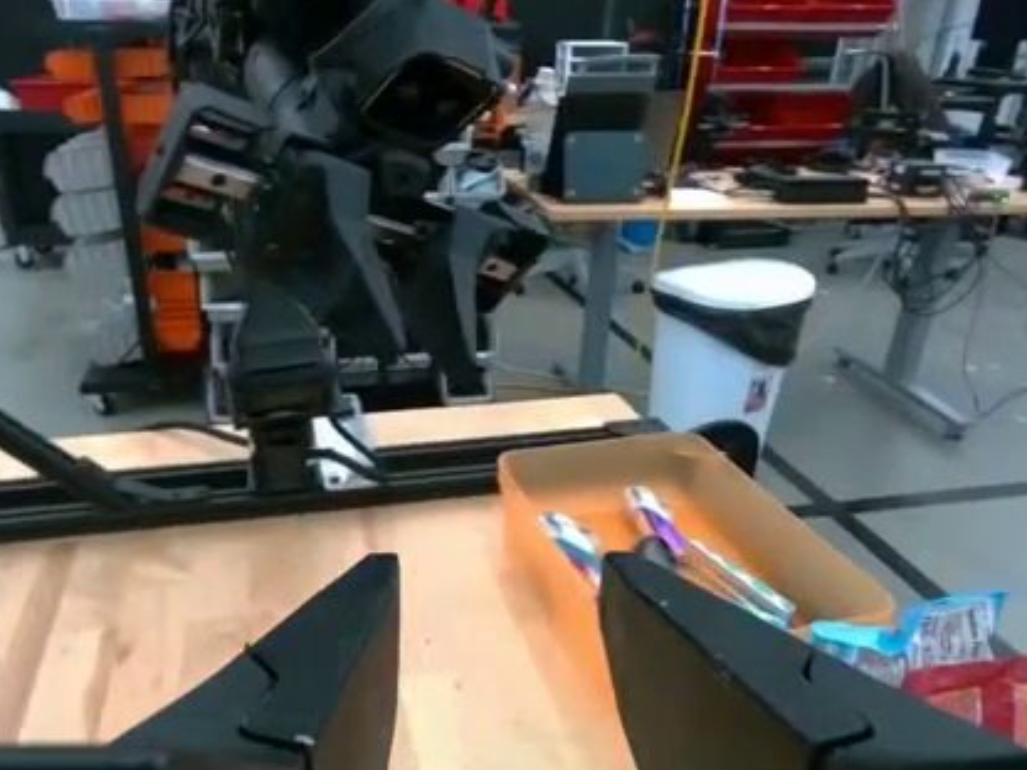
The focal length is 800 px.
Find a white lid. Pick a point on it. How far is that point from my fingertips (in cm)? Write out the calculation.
Where the fingertips would meet: at (498, 584), depth ≈ 10.9 cm
White lid: at (739, 285), depth ≈ 220.0 cm
Ahead = object depth - fingertip depth = 220.0 - 10.9 = 209.1 cm
Right of the fingertips ≈ 87.2 cm
Down from the fingertips ≈ -47.0 cm
Total distance = √(ahead² + right² + down²) = √(209.1² + 87.2² + (-47.0)²) = 231.4 cm
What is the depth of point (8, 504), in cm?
67.7
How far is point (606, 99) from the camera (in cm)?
218.3
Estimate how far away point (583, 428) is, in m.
0.85
